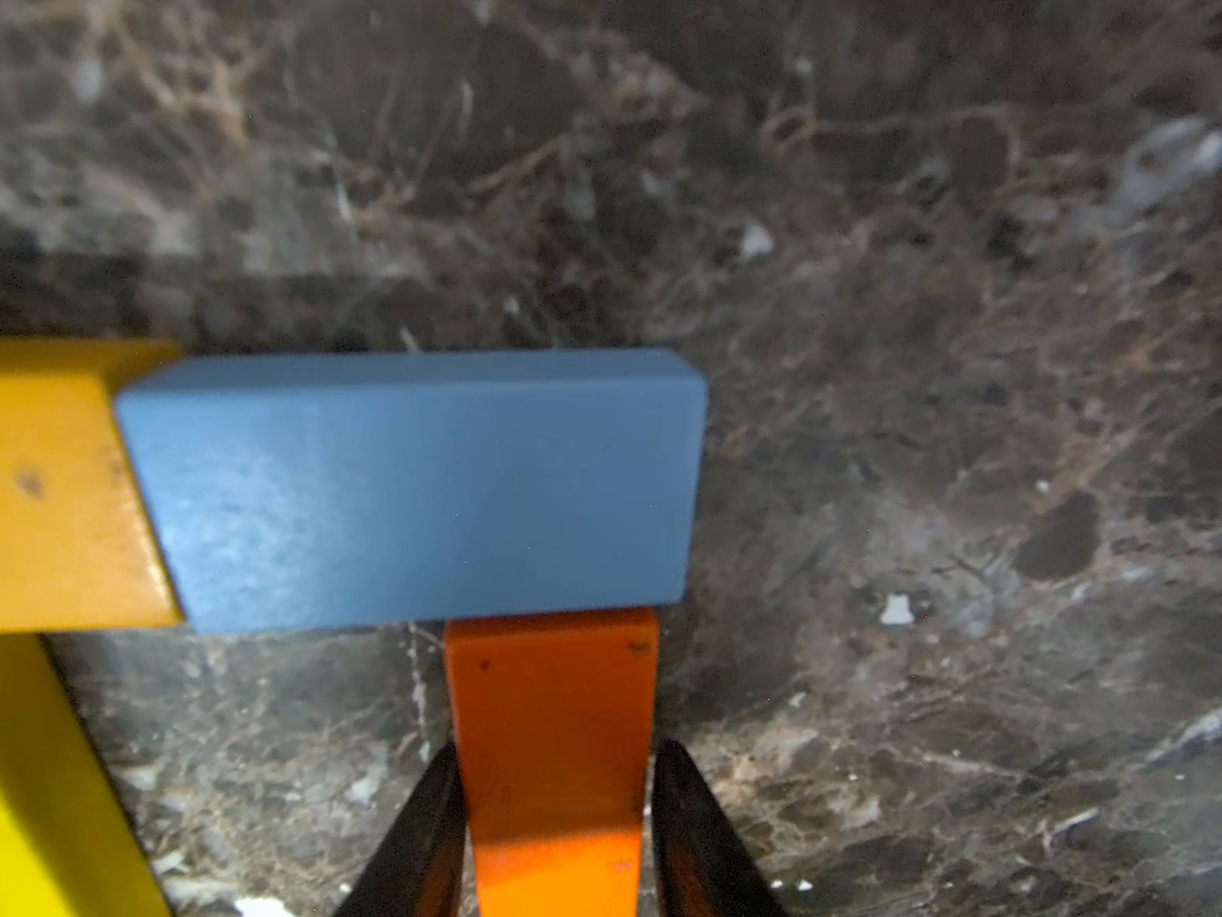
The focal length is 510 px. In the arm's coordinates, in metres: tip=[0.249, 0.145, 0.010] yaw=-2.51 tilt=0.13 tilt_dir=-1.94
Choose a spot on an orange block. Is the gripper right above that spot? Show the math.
Orange block: at (550, 676)
Going straight down, the gripper lands at: (558, 758)
Offset right in the image ~ -0.002 m
Offset up in the image ~ 0.029 m
Image right, in the arm's axes = (cos(yaw), sin(yaw)) = (cos(-2.51), sin(-2.51)) = (-0.807, -0.590)
Image up, in the arm's axes = (-sin(yaw), cos(yaw)) = (0.590, -0.807)
Move = offset right * image right + offset up * image up = -0.002 * (-0.807, -0.590) + 0.029 * (0.590, -0.807) = (0.019, -0.022) m
Goal = tip + move = (0.249, 0.145) + (0.019, -0.022) = (0.268, 0.123) m
Distance to move = sqrt(0.019**2 + (-0.022)**2) = 0.029 m
Lined up (within 0.02 m)? 0.029 >= 0.02, so no
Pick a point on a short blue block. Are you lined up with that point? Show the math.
Short blue block: at (361, 488)
Going straight down, the gripper lands at: (558, 758)
Offset right in the image ~ -0.024 m
Offset up in the image ~ 0.059 m
Image right, in the arm's axes = (cos(yaw), sin(yaw)) = (cos(-2.51), sin(-2.51)) = (-0.807, -0.590)
Image up, in the arm's axes = (-sin(yaw), cos(yaw)) = (0.590, -0.807)
Move = offset right * image right + offset up * image up = -0.024 * (-0.807, -0.590) + 0.059 * (0.590, -0.807) = (0.054, -0.033) m
Goal = tip + move = (0.249, 0.145) + (0.054, -0.033) = (0.303, 0.112) m
Distance to move = sqrt(0.054**2 + (-0.033)**2) = 0.063 m
Lined up (within 0.02 m)? 0.063 >= 0.02, so no
